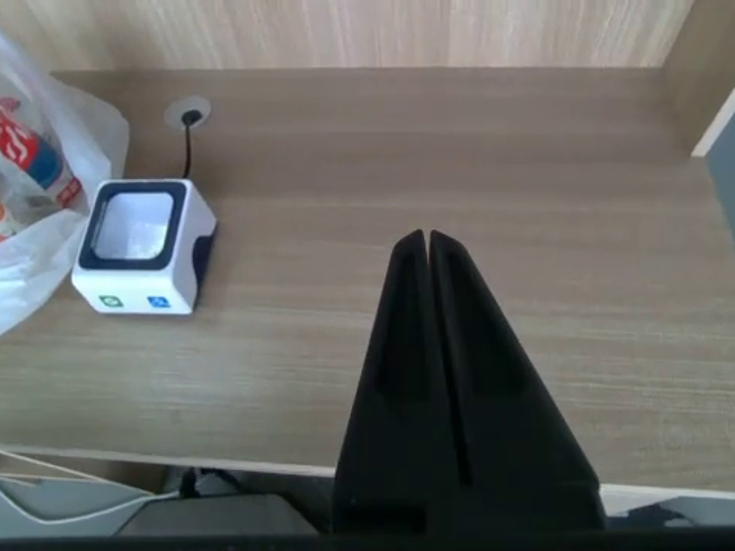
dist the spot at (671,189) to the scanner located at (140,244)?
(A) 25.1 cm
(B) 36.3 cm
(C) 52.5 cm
C
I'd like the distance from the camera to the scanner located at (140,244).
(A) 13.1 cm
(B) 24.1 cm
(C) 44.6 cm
C
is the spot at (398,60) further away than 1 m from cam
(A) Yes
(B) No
B
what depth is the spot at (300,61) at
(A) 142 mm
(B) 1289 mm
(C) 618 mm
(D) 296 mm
C
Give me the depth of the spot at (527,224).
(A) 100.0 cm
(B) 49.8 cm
B
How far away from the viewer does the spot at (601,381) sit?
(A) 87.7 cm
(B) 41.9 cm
B
